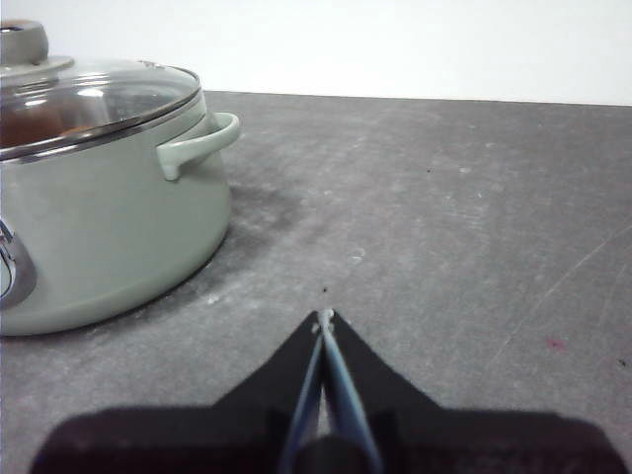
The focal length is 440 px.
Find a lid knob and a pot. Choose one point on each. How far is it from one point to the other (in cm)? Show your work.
Lid knob: pixel (23, 39), depth ≈ 29.7 cm
Pot: pixel (115, 204), depth ≈ 27.9 cm
Difference in the image plane ≈ 13.3 cm
Depth difference = 29.7 - 27.9 = 1.8 cm
Distance = sqrt(difference in the image plane^2 + depth difference^2) = sqrt(13.3^2 + 1.8^2) = 13.4 cm
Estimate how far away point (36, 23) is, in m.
0.310
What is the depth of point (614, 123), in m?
0.589
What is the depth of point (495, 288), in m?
0.329
